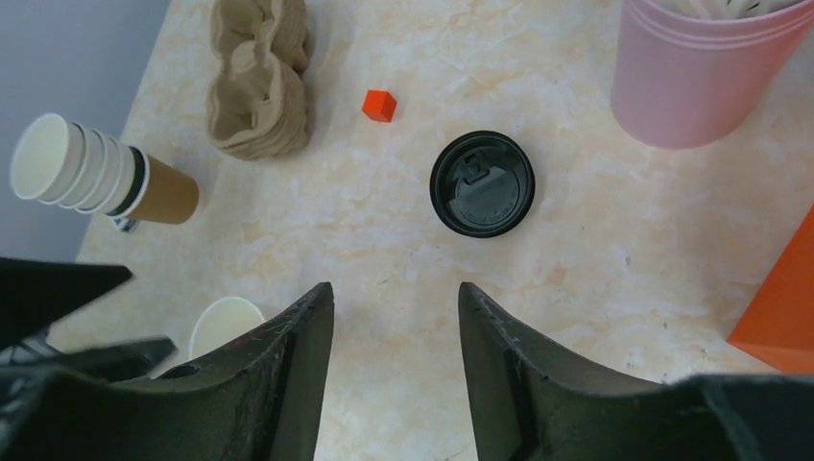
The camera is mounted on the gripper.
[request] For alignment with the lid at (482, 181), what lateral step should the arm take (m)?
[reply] 0.07 metres to the right
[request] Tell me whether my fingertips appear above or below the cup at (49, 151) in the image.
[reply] Below
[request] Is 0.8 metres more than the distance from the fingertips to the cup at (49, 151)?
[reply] Yes
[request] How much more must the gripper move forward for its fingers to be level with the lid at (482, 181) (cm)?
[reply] 20 centimetres
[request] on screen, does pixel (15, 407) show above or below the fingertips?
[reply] Below
